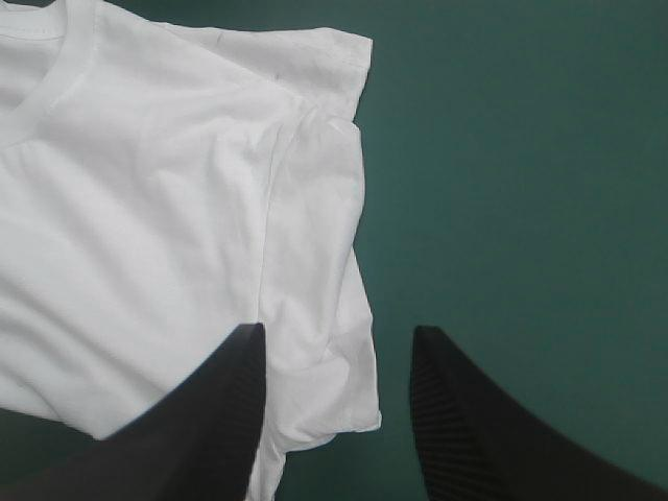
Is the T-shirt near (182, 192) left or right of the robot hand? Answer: Left
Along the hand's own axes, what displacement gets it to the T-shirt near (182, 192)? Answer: Left 109 mm / down 34 mm / forward 247 mm
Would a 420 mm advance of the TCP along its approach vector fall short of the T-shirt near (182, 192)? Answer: No
